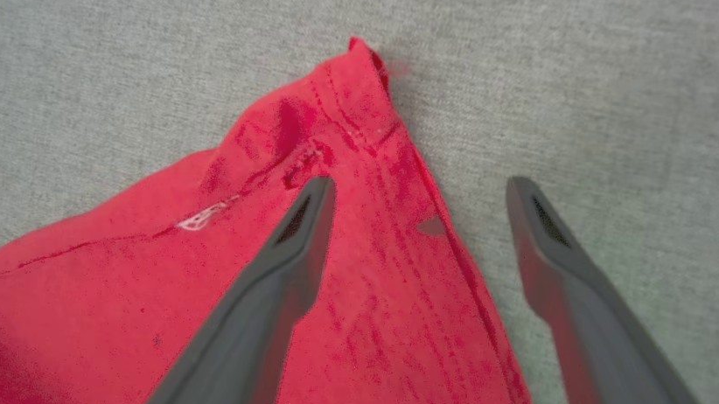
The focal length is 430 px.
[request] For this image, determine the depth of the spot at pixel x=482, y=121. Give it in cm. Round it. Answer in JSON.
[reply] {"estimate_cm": 12}
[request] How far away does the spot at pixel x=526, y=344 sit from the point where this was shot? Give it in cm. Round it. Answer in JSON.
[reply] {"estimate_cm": 12}
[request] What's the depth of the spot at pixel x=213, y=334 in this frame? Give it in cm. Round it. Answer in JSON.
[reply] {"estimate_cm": 7}
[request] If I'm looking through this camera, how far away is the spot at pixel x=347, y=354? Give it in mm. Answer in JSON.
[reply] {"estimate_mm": 139}
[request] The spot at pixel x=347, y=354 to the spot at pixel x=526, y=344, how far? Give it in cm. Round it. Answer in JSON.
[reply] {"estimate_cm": 5}
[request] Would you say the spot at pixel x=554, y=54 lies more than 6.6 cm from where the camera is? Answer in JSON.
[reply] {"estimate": true}
